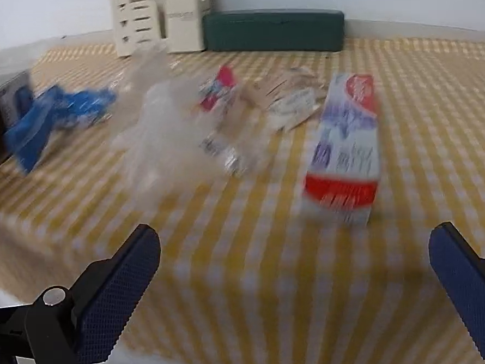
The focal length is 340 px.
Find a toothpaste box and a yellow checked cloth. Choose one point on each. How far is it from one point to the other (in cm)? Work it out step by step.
Toothpaste box: pixel (341, 179), depth ≈ 20.5 cm
Yellow checked cloth: pixel (256, 292), depth ≈ 18.6 cm
Difference across the image ≈ 8.5 cm
Depth difference = 20.5 − 18.6 = 1.9 cm
Distance = √(difference across the image² + depth difference²) = √(8.5² + 1.9²) = 8.7 cm
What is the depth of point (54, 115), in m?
0.32
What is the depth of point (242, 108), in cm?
39.6
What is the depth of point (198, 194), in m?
0.25
